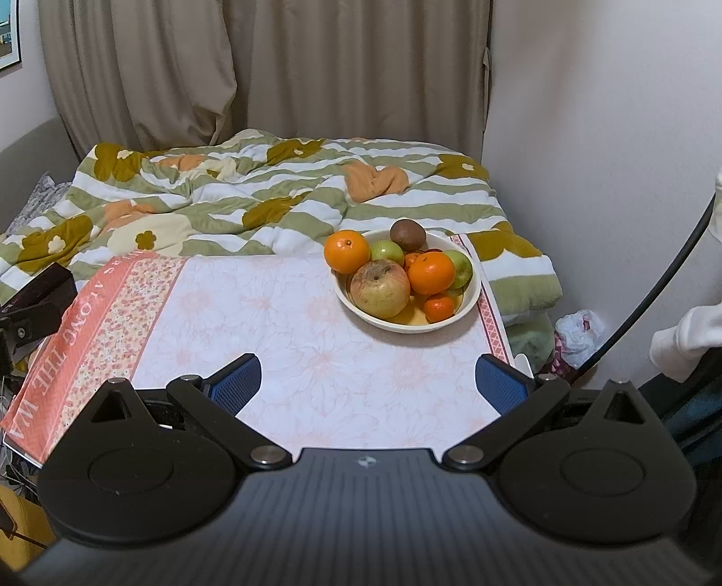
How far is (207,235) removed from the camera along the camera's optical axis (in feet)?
2.800

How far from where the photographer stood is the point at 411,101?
1395mm

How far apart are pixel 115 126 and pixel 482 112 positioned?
5.786ft

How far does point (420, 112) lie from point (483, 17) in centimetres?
56.8

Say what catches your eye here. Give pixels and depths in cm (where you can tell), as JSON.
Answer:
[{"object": "white bowl", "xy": [410, 327], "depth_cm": 37.7}, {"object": "white sleeve", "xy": [682, 338]}, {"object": "floral cloth", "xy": [280, 334], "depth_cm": 40.8}, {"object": "black cable", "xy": [654, 293]}, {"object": "small mandarin", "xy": [439, 307], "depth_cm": 40.2}, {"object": "big yellow-red apple", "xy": [380, 289], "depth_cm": 38.0}]

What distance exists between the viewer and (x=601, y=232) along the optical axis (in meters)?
0.698

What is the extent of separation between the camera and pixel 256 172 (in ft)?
3.825

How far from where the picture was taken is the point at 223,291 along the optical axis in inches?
18.05

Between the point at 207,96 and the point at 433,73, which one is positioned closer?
the point at 207,96

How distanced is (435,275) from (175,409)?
0.348 metres

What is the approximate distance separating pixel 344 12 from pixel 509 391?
1.506 meters

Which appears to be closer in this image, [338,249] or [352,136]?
[338,249]

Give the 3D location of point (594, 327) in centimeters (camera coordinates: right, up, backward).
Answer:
(58.2, -12.6, -70.9)

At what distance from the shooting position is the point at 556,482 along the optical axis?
0.043m

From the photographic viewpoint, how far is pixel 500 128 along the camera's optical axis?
1.198 m

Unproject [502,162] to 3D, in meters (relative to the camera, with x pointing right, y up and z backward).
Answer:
(0.553, 0.468, -1.231)

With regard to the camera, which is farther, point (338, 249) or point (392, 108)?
point (392, 108)

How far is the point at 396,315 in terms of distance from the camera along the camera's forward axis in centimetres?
42.5
